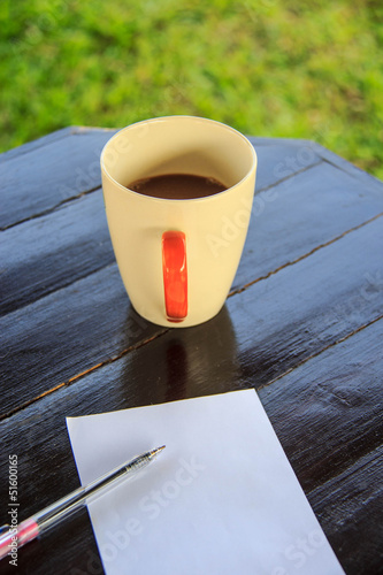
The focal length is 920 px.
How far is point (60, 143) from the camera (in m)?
0.692
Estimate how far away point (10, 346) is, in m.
0.539
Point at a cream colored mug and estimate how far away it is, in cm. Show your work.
Position in the image: (177, 229)
Edge pixels: (177, 326), (179, 116)
Size in the image = sqrt((179 - 177)**2 + (326 - 116)**2) = 210 px
Real size ~ 11.8 cm
Distance from the camera = focal length * real size / size in the image = 920 * 11.8 / 210 = 51.7 cm
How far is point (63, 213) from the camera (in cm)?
62.8
